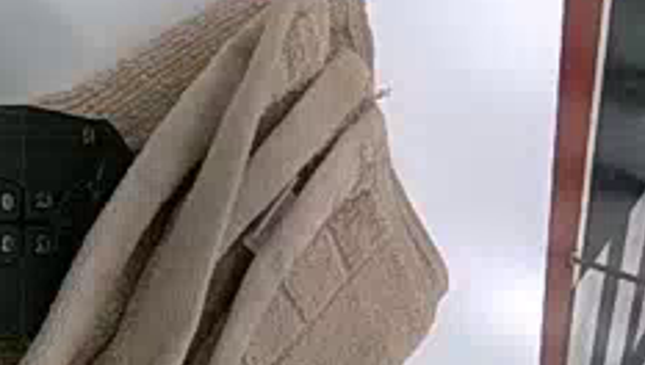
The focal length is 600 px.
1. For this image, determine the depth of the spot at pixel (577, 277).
Approx. 3.37 meters.
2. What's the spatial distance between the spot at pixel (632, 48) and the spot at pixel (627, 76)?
Approx. 0.14 meters.
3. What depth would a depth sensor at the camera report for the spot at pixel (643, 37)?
Approx. 3.14 meters.
